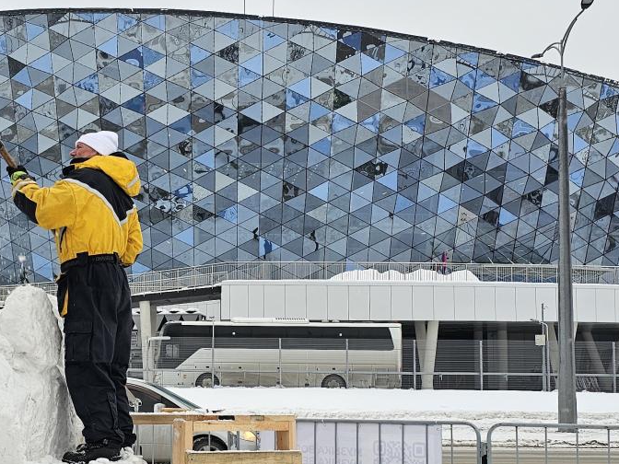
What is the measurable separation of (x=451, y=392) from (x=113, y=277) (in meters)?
27.9

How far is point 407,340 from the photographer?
40805 millimetres

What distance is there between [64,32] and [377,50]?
1577cm

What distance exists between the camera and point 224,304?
3946 cm

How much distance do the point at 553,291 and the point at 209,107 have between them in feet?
63.6

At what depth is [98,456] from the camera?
5.50 meters

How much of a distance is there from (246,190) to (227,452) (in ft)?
153

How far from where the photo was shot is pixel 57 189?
5.51 meters

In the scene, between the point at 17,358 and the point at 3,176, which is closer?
the point at 17,358

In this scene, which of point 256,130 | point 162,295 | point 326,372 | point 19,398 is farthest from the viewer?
point 256,130

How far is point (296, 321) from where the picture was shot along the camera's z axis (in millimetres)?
34752

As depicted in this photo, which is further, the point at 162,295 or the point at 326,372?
the point at 162,295

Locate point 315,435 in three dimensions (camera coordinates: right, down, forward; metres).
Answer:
(0.05, 1.75, 8.69)

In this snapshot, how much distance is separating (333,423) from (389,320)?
104 feet

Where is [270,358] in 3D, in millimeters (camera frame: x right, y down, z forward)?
(-1281, 4141, 32900)

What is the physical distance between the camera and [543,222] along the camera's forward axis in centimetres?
5688

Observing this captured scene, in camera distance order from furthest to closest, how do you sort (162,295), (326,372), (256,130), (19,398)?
(256,130) > (162,295) > (326,372) > (19,398)

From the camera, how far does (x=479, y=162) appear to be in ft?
179

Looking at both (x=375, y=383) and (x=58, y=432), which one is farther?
(x=375, y=383)

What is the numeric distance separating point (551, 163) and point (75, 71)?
25.1 m

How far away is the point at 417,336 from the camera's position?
41864mm

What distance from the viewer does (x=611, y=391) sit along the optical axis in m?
36.3

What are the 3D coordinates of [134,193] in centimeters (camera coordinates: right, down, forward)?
(-112, -25, 640)
